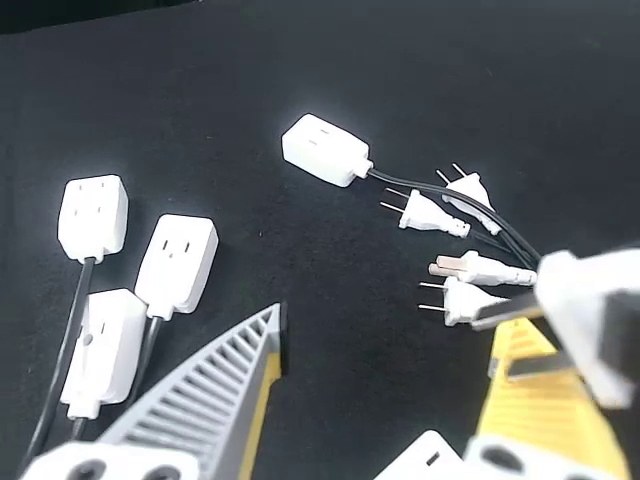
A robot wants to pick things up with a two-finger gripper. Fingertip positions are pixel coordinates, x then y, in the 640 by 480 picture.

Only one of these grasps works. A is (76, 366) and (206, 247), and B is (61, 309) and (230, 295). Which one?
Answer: B

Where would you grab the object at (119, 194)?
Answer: [[66, 302], [228, 286]]

